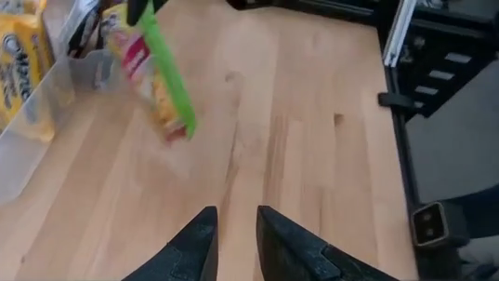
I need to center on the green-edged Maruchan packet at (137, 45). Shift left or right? For the green-edged Maruchan packet at (137, 45), it's left.
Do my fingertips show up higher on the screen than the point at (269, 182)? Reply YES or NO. NO.
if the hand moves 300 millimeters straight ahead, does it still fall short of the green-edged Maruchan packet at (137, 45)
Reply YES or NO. NO
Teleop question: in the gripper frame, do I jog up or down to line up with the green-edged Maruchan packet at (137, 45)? Move up.
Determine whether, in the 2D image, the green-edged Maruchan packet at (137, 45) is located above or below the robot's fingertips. In the 2D image, the green-edged Maruchan packet at (137, 45) is above the robot's fingertips.
